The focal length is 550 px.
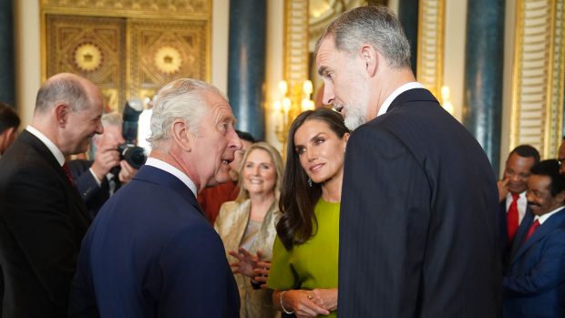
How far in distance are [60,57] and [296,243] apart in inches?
292

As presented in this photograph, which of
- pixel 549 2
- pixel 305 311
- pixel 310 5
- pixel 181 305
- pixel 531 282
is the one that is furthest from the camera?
pixel 310 5

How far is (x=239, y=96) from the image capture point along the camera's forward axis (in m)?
8.39

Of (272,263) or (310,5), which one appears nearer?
(272,263)

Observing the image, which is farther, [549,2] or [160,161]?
[549,2]

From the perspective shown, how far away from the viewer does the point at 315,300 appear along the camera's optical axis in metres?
2.50

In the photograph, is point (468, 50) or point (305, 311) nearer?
point (305, 311)

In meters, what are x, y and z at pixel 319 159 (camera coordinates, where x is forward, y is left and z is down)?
(2.74, -0.18, 0.00)

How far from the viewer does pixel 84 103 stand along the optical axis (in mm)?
2695

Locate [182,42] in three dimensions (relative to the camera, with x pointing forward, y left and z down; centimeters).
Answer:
(913, 165, -193)

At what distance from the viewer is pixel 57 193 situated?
235 centimetres

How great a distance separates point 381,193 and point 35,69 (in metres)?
8.43

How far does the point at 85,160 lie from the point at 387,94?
3.42m

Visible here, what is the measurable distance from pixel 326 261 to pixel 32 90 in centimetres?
741

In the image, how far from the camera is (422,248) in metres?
1.40

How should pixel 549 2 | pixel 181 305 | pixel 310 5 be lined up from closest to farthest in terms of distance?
pixel 181 305, pixel 549 2, pixel 310 5

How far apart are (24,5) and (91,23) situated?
101 cm

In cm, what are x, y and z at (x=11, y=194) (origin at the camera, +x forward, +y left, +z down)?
(225, 110, 14)

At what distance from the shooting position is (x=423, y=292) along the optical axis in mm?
1429

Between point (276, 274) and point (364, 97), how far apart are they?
1.35m

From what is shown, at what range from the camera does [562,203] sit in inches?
139

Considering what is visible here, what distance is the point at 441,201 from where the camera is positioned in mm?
1404

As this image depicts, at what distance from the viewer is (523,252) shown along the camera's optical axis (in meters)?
3.54
